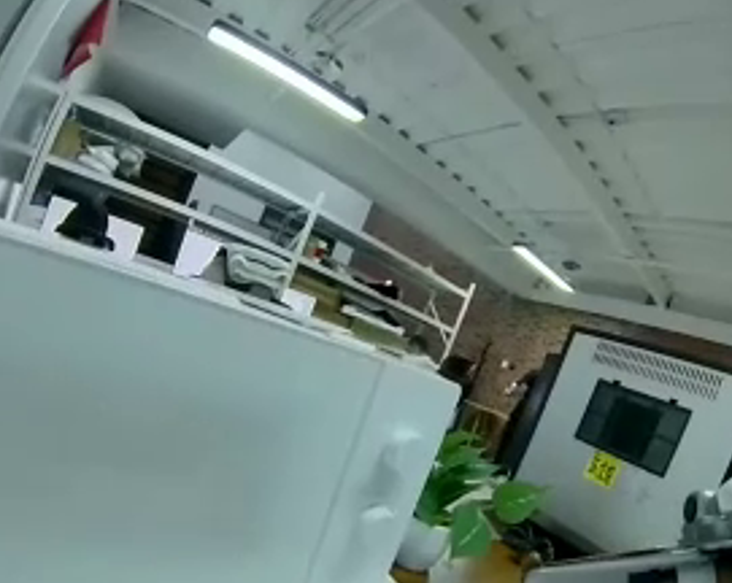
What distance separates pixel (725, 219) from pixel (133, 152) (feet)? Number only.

15.8

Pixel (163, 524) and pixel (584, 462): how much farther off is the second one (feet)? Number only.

1.5

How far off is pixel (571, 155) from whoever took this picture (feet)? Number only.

9.4

